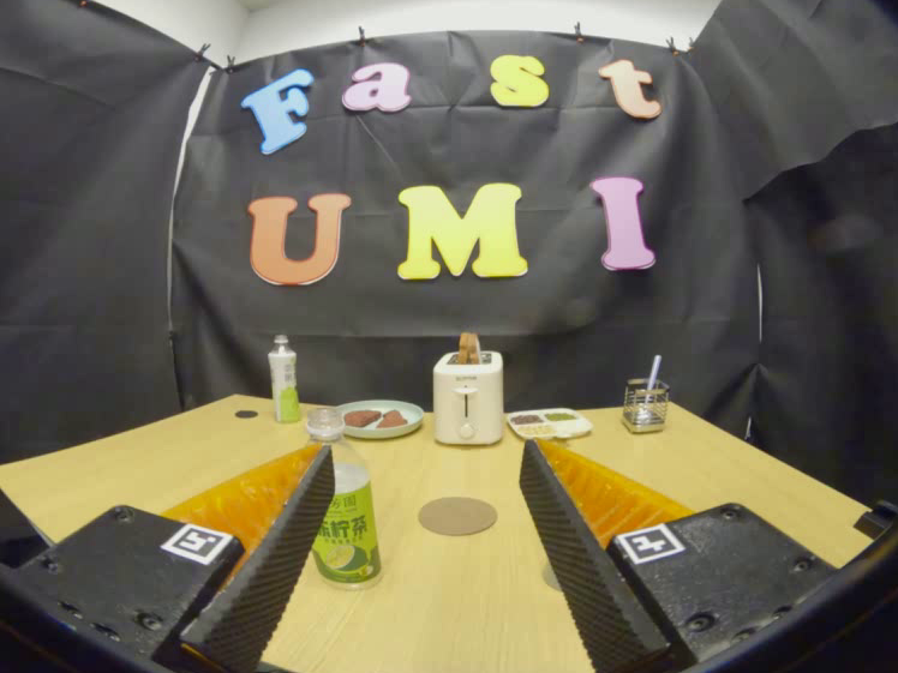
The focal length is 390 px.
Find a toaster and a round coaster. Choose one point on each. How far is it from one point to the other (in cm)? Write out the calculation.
Toaster: at (468, 400), depth ≈ 63.2 cm
Round coaster: at (458, 516), depth ≈ 37.7 cm
Difference in the image plane ≈ 9.5 cm
Depth difference = 63.2 - 37.7 = 25.5 cm
Total distance = sqrt(difference in the image plane^2 + depth difference^2) = sqrt(9.5^2 + 25.5^2) = 27.2 cm
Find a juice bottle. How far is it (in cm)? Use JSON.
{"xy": [347, 509], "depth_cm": 24.2}
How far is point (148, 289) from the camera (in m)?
0.838
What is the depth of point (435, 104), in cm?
100.5
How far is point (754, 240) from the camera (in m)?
0.858
